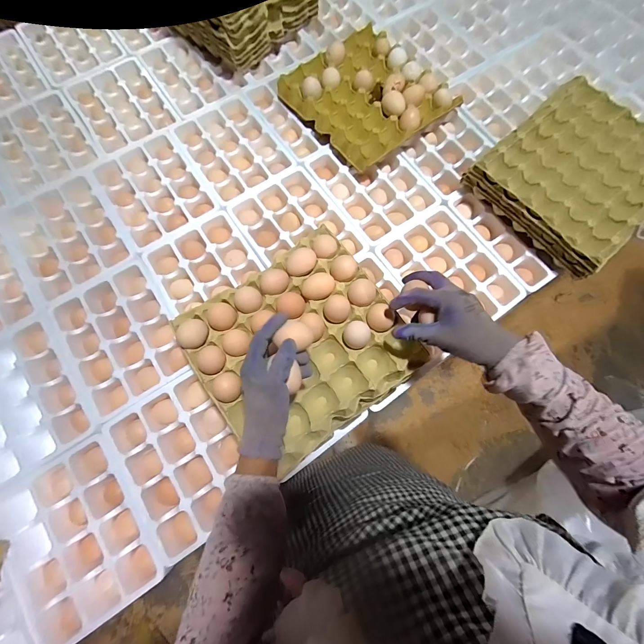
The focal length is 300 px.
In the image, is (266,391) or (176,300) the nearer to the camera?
(266,391)

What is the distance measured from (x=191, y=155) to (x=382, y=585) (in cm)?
75.2

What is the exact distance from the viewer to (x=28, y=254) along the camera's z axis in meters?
0.56

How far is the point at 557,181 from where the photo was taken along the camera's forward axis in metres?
0.54

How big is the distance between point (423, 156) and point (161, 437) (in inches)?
29.16

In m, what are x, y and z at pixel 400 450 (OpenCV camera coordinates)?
(0.330, 0.543, 1.281)

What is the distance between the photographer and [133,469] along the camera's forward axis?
0.49 m

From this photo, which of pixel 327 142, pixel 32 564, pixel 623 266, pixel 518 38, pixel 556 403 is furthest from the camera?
pixel 623 266

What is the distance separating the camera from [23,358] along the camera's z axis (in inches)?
20.53

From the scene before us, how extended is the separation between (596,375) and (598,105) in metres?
1.23

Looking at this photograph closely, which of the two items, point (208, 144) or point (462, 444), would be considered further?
point (462, 444)

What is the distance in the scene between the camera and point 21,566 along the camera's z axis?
0.44 m

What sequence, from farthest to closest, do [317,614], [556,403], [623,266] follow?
1. [623,266]
2. [556,403]
3. [317,614]

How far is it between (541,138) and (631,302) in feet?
5.09

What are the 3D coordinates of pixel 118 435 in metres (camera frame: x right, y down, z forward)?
(-0.331, 0.183, 0.491)

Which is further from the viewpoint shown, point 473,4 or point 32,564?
point 473,4

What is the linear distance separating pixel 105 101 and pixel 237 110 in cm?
27.9

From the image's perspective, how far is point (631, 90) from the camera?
702 millimetres

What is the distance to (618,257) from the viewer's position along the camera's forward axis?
156.6cm

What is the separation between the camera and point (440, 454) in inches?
51.18

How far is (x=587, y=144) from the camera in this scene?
54.6 cm

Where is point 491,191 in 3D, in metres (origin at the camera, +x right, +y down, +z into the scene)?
(0.315, -0.242, 0.562)

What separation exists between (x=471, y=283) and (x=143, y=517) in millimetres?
675
